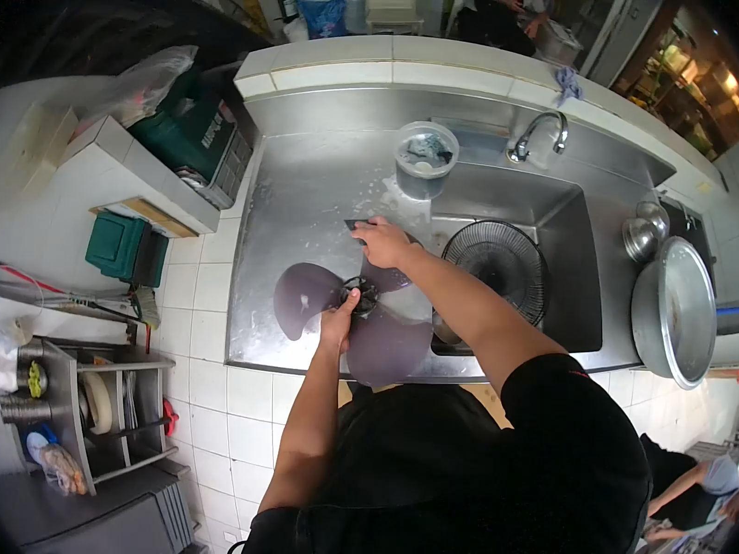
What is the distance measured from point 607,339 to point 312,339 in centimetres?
77.7

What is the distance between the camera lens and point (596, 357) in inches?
21.12

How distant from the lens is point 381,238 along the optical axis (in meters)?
0.554

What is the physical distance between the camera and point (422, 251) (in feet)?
1.618

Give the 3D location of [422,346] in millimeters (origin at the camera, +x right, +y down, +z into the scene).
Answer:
(107, 140, 560)

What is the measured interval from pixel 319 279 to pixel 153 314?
55.38 inches

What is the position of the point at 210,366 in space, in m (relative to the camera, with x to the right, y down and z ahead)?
(-0.874, 0.479, 1.323)

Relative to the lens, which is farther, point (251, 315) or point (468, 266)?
point (468, 266)

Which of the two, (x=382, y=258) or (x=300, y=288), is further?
(x=300, y=288)

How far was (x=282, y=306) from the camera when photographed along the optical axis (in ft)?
1.941

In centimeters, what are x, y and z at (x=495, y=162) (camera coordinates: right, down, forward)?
(37.8, -35.0, 74.7)

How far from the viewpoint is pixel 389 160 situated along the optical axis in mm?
722

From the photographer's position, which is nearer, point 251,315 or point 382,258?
point 382,258

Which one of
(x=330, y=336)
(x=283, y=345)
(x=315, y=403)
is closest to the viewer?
(x=315, y=403)

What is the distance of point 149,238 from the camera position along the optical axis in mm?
1268

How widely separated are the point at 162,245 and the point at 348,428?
1.525 metres

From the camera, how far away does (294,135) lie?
2.449ft

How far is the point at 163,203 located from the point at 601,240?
175.7 centimetres

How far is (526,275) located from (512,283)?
69mm

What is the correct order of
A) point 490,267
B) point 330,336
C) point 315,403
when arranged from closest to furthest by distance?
point 315,403, point 330,336, point 490,267

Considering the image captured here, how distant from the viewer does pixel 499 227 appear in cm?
99.0

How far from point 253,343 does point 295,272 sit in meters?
0.197

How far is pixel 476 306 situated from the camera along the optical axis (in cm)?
36.9
